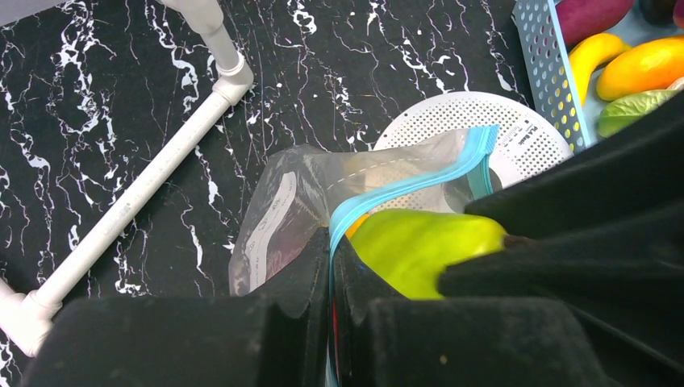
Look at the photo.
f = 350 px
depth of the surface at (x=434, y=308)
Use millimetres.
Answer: around 33 millimeters
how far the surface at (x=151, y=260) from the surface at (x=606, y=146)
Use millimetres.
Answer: around 425 millimeters
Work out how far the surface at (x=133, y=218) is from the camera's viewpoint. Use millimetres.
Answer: around 413 millimeters
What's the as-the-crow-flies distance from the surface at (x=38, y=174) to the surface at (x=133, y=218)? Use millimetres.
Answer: around 149 millimeters
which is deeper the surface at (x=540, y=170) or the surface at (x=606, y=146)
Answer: the surface at (x=540, y=170)
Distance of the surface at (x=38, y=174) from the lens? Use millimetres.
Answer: around 437 millimeters
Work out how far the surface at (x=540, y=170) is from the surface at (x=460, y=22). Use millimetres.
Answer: around 229 millimeters
